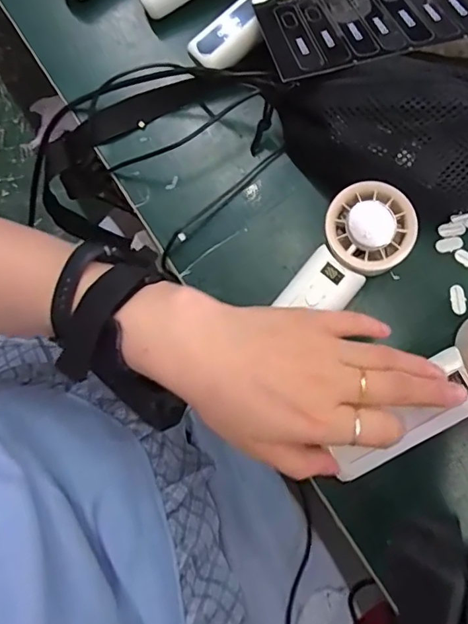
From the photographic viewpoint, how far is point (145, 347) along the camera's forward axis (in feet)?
0.91

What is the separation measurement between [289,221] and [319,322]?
0.11 metres

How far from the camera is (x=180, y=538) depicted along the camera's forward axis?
0.42 meters

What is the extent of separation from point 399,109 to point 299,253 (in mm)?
128

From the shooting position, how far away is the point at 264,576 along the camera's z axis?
46.1cm

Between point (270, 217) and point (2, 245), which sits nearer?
point (2, 245)

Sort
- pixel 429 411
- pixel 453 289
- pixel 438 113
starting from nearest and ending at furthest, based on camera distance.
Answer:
pixel 438 113, pixel 429 411, pixel 453 289

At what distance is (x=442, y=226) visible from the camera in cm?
35.0

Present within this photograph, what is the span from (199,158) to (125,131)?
0.07 m

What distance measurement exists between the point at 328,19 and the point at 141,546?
39.4 centimetres

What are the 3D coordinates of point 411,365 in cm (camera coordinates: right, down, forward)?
(10.1, 2.6, 28.4)

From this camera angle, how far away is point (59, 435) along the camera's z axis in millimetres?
399

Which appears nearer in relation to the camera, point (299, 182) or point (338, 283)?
point (338, 283)

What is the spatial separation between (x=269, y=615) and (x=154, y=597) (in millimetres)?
118

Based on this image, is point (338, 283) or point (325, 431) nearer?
point (325, 431)

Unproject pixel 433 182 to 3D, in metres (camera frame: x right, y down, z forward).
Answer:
(0.128, -0.083, 0.293)

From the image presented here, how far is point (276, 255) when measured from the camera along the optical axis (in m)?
0.36

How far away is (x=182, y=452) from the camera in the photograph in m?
0.45

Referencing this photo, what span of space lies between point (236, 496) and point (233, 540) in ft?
0.10

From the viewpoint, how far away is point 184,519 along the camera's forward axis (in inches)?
16.77

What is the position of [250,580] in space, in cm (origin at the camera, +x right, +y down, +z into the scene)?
(1.8, 19.9, 45.8)

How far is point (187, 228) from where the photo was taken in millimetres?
373

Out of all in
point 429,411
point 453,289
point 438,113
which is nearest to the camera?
point 438,113
